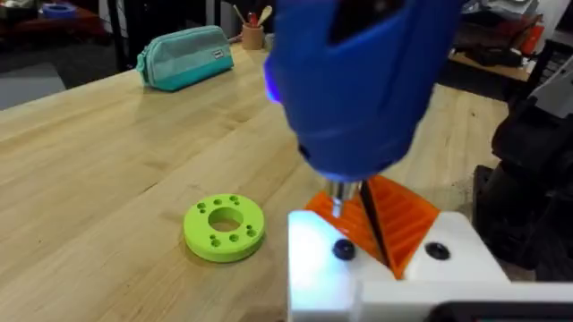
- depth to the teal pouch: 61.4 centimetres
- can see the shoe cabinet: N
